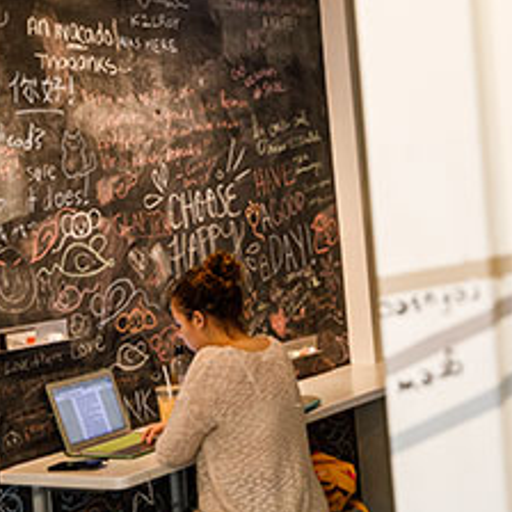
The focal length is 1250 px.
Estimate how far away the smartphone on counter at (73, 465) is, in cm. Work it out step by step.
Opposite edges: (48, 466), (104, 466)
Actual span: about 15.9 cm
Span in pixels = 104 - 48 = 56 px
Depth = focal length * actual span / span in pixels = 1250 * 15.9 / 56 = 354.9 cm
